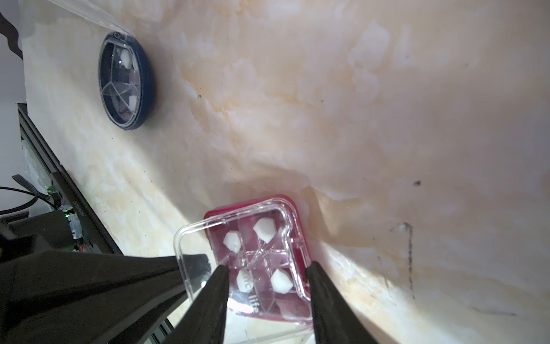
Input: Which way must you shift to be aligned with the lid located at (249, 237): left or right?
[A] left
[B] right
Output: A
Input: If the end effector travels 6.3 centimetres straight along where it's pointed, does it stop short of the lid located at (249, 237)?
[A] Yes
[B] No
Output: B
